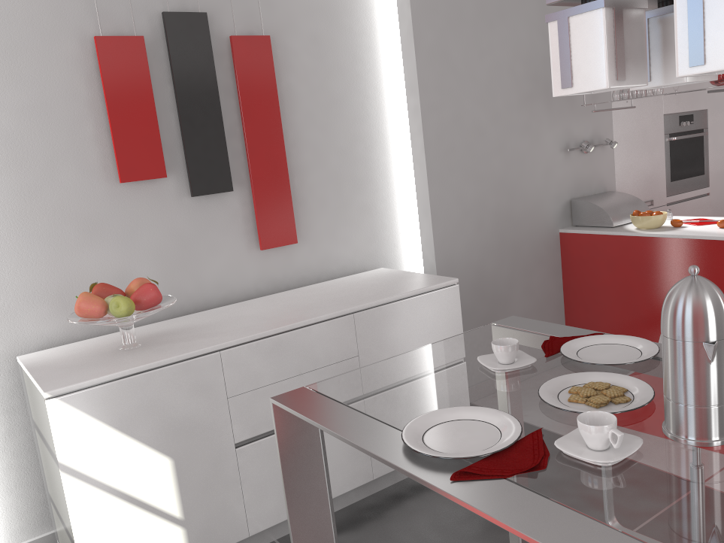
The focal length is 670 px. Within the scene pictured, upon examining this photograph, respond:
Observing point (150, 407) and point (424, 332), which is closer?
point (150, 407)

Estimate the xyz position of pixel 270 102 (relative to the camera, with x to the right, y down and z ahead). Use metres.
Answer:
(-0.44, -0.81, 3.18)

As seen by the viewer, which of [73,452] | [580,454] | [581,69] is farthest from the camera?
[73,452]

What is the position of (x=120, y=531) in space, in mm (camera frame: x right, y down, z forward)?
(-837, 901, 2330)

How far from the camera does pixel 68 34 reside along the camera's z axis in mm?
2716

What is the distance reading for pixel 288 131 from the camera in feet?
10.9

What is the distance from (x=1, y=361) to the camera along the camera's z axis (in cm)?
269

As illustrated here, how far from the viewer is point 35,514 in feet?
9.22

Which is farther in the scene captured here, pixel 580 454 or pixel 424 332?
pixel 424 332

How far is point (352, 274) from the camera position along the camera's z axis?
142 inches

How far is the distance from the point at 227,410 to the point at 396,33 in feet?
7.38

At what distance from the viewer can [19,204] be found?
2.67 meters

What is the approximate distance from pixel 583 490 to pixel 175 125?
2523mm

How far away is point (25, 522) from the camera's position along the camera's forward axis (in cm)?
279

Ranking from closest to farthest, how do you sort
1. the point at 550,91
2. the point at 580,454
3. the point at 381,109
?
the point at 580,454, the point at 381,109, the point at 550,91

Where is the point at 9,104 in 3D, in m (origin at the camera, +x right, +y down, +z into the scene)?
(-1.38, -0.66, 2.62)

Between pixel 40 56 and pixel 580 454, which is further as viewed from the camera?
pixel 40 56

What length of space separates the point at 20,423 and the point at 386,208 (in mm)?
2052

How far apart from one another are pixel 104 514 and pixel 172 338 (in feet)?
2.23

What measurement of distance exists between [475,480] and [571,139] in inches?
140

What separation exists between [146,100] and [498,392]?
2.14 metres

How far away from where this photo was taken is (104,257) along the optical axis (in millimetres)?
2874

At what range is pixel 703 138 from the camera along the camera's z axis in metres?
5.09
